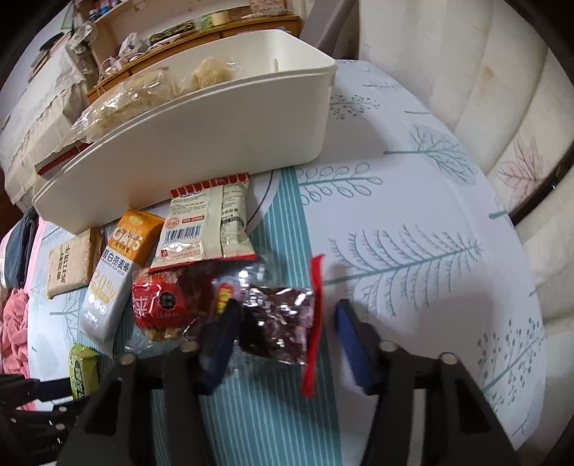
What's the range from the camera to the white-red sachet at (x=212, y=222)? Answer in millimetres.
136
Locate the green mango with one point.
Not in frame
How far is the dark red foil packet at (x=280, y=319) from where the picture was taken? Answer in millimetres.
106
Give the pixel coordinates of the white bin.
(x=201, y=143)
